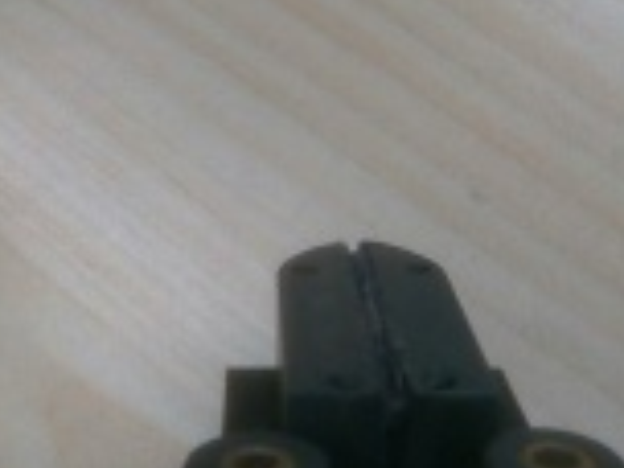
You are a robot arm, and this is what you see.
less depth (the spot at 400,256 vs the spot at 457,227): The spot at 400,256
the spot at 486,449 z distance from camera: 7 centimeters
3D distance between the spot at 400,256 and the spot at 318,43: 7 centimeters
